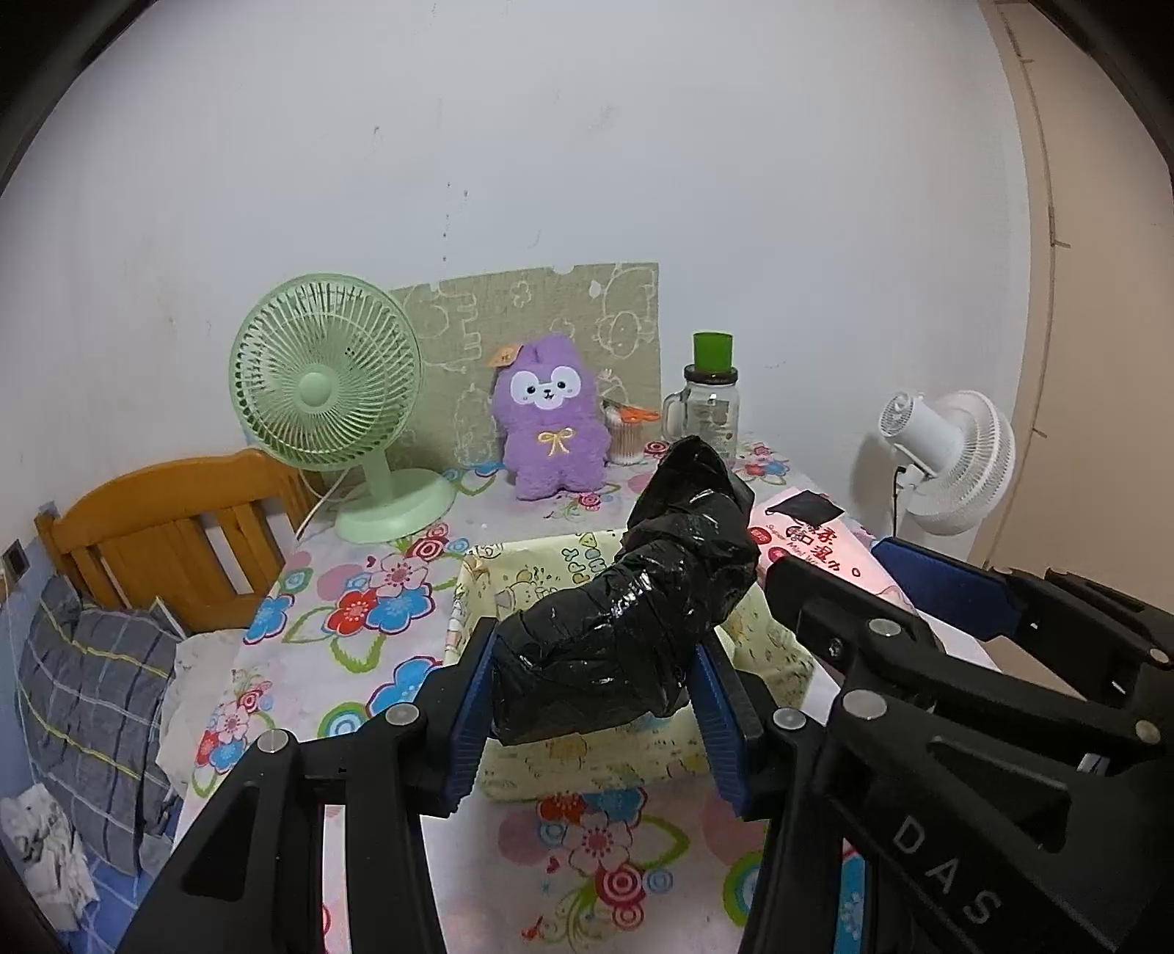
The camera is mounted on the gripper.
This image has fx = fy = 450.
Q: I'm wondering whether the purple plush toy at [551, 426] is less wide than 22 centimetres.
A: yes
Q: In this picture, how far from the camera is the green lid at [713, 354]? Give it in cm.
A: Roughly 52.9 centimetres from the viewpoint.
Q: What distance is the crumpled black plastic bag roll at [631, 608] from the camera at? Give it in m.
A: Its depth is about 0.099 metres.
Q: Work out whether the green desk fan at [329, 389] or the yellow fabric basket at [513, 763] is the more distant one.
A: My answer is the green desk fan.
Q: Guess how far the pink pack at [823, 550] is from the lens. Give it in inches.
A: Close to 5.0 inches.
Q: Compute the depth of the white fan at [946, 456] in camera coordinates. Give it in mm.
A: Depth: 614 millimetres.
